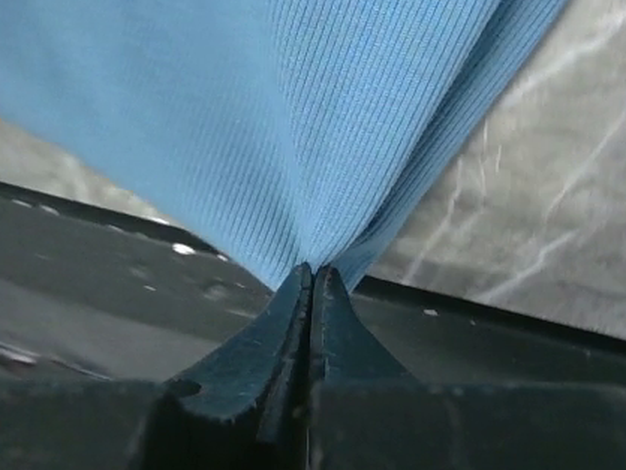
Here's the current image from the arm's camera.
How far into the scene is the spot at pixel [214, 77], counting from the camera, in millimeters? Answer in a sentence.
From the lens, the spot at pixel [214, 77] is about 152 mm away.
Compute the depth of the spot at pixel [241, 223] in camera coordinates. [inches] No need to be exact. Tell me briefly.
The spot at pixel [241, 223] sits 6 in from the camera.
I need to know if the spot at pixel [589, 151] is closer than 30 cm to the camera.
Yes.
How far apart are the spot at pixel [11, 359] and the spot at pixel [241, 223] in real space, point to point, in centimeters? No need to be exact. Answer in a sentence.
Taking depth into account, the spot at pixel [11, 359] and the spot at pixel [241, 223] are 14 cm apart.
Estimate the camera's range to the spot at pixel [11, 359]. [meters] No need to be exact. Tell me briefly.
The spot at pixel [11, 359] sits 0.24 m from the camera.
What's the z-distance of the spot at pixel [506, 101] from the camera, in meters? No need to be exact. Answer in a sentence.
Measured from the camera, the spot at pixel [506, 101] is 0.14 m away.
